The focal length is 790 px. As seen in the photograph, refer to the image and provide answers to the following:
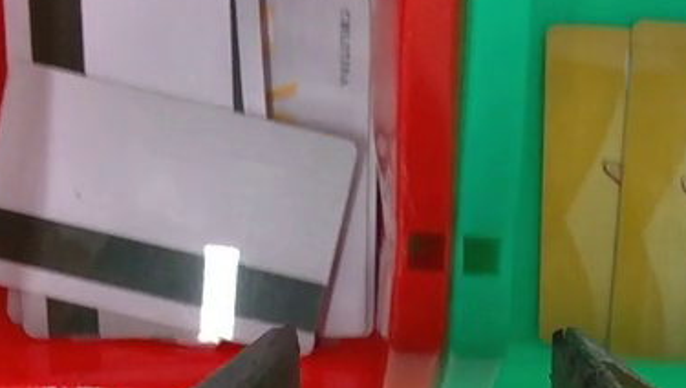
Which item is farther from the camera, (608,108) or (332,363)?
(608,108)

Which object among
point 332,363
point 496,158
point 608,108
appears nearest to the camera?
point 496,158

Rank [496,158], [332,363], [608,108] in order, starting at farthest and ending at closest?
[608,108] > [332,363] > [496,158]

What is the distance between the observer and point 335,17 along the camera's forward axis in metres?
0.20

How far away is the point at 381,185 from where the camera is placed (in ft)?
0.62

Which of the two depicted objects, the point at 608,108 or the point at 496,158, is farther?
the point at 608,108

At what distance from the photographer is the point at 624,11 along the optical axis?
21.7 centimetres

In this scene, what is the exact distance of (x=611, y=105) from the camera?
0.21 m

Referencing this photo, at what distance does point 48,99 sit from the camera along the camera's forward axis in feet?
0.65

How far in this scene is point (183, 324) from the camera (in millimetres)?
193

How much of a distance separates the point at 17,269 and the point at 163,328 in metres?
0.04

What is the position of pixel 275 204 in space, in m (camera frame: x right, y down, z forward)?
(-0.016, 0.003, 0.194)

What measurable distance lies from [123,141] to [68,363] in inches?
2.10

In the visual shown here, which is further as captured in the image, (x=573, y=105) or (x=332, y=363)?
(x=573, y=105)

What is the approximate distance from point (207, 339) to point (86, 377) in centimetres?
2.9

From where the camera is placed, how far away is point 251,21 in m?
0.20

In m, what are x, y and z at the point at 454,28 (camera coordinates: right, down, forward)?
(0.020, -0.028, 0.138)

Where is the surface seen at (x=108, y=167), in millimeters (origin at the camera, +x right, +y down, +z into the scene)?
(-55, -6, 197)

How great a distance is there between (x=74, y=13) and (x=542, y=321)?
141mm

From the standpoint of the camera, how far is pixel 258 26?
0.657 ft

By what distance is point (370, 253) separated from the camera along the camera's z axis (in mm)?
194

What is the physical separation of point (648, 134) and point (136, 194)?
135 mm

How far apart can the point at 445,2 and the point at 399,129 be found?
0.02m
